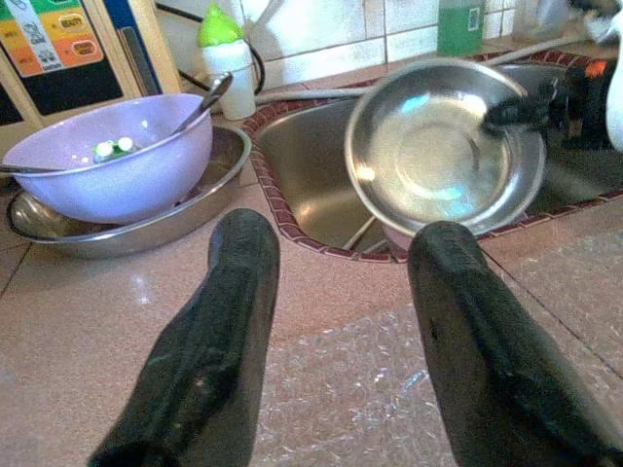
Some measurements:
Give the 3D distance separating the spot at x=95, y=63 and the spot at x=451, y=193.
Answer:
31.0 cm.
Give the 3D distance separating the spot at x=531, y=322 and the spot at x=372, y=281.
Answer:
14.2 cm.
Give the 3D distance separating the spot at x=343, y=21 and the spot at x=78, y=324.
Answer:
48.5 cm.
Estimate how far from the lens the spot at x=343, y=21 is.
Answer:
52.5 cm.
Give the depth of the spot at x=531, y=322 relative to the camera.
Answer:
6.6 cm.
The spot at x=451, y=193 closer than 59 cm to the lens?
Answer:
Yes.
